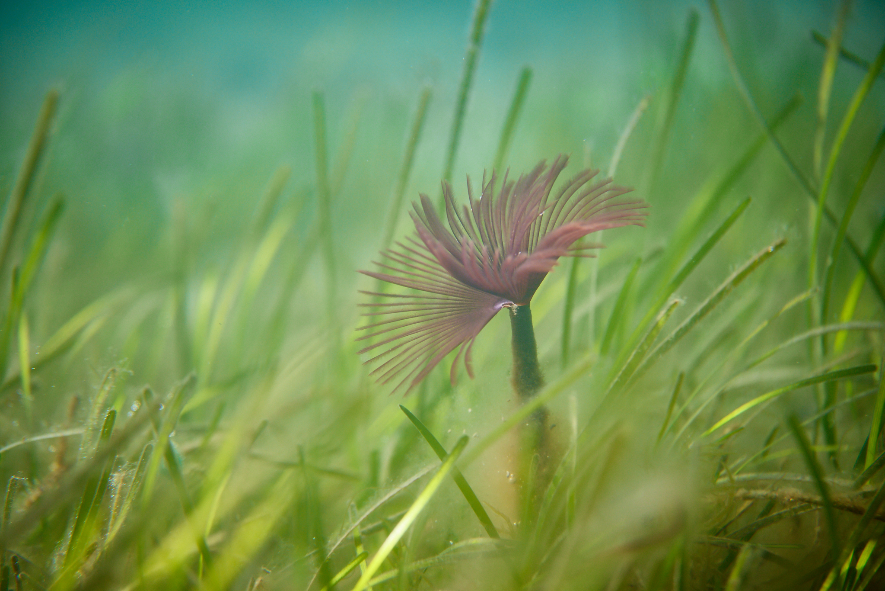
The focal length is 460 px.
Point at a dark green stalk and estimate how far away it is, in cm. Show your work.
Location: (538, 417)
Endpoints: (522, 306), (533, 520)
Apparent size = √((533 - 522)² + (520 - 306)²) = 214 px
Real size ≈ 6.7 cm
Depth = focal length · real size / apparent size = 460 · 6.7 / 214 = 14.4 cm
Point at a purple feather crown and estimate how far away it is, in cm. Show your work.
Location: (480, 264)
Endpoints: (360, 352), (610, 179)
Apparent size = √((610 - 360)² + (352 - 179)²) = 304 px
Real size ≈ 9.2 cm
Depth = focal length · real size / apparent size = 460 · 9.2 / 304 = 13.9 cm
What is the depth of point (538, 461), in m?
0.151
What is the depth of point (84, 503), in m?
0.158
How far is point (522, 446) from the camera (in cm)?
15.0
